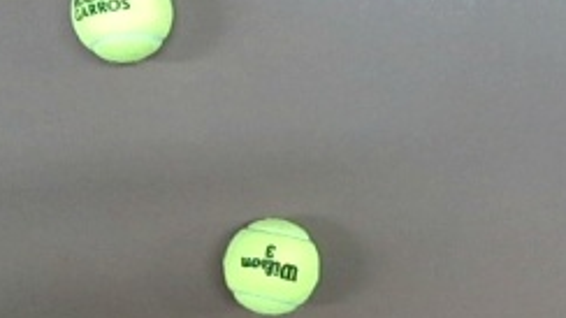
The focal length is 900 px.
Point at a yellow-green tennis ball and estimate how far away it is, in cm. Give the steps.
Location: (119, 1)
Edges: (73, 11), (172, 11)
Apparent span = 172 - 73 = 99 px
True span ~ 6.6 cm
Distance = focal length * true span / apparent span = 900 * 6.6 / 99 = 60.0 cm
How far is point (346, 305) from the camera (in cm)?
68.6
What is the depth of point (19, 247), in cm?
67.9
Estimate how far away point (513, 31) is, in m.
0.654
